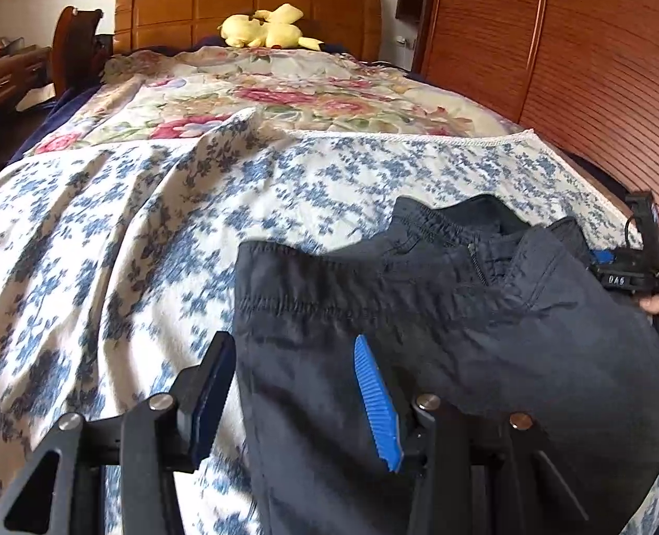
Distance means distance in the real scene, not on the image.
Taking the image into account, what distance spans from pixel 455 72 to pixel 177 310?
1.52 meters

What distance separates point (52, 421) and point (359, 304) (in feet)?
0.76

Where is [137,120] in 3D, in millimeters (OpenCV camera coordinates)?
(-394, -307, 528)

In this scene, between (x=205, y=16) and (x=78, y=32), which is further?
(x=205, y=16)

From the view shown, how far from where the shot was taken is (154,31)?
105.6cm

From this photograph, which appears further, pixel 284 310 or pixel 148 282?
pixel 148 282

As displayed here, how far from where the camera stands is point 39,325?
0.18 meters

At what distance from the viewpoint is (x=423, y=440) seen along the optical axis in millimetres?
67

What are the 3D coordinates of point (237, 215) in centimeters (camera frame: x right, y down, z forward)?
(-9.8, -5.6, 33.2)

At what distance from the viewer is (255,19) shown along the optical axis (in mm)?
1129

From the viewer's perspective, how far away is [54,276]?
217 millimetres

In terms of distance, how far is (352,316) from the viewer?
222 mm

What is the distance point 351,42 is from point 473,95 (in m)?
0.77

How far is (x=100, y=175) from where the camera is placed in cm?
35.5

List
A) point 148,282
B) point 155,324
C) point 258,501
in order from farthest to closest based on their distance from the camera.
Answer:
point 148,282
point 155,324
point 258,501

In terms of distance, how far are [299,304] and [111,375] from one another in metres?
0.14

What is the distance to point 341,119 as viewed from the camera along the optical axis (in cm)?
65.8

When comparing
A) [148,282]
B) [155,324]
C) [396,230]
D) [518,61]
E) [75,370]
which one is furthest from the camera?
[518,61]

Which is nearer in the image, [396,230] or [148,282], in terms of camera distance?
[148,282]

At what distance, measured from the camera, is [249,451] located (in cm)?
15.2

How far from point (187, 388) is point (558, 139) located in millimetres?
1198

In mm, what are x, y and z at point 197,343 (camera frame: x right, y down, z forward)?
(-92, 55, 209)

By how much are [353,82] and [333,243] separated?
996mm
